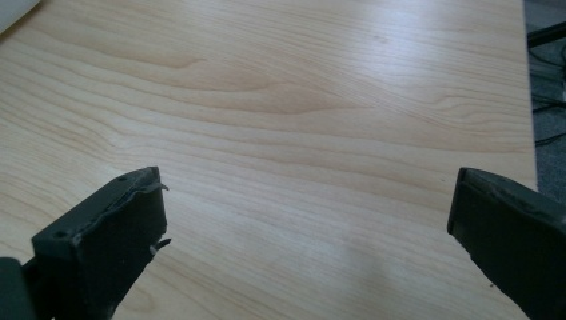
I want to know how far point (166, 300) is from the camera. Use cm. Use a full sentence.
The z-distance from the camera to point (166, 300) is 11.5 cm.
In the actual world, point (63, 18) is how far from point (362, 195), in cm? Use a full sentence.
Measured point to point, point (63, 18) and point (362, 195) are 23.0 cm apart.
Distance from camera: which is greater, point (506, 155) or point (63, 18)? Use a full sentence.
Looking at point (506, 155) and point (63, 18), the one further back is point (63, 18).
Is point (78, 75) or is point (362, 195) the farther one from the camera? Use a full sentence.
Between point (78, 75) and point (362, 195), the one lying at greater depth is point (78, 75).
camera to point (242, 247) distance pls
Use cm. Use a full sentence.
The distance from the camera to point (242, 247) is 12.6 cm.
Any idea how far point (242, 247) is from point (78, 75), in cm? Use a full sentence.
The distance separating point (242, 247) and point (78, 75) is roughly 14.6 cm.
